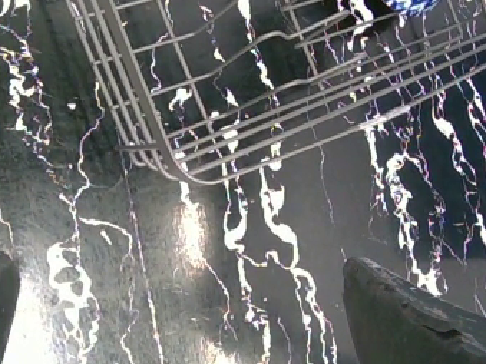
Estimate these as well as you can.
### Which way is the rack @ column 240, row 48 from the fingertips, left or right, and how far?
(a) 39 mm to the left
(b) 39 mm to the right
(b)

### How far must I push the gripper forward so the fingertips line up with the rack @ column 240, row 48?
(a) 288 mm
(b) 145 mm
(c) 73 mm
(a)

